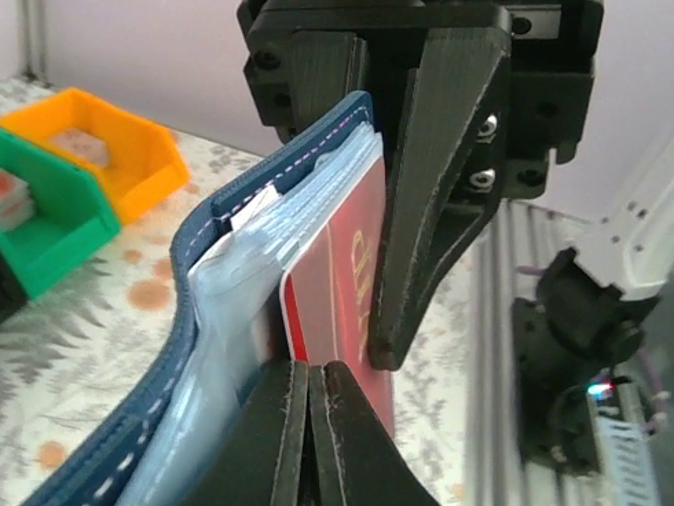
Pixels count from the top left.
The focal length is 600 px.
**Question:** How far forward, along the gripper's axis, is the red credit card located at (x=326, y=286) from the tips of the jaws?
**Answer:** 1.5 cm

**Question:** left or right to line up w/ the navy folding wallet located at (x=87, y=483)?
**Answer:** left

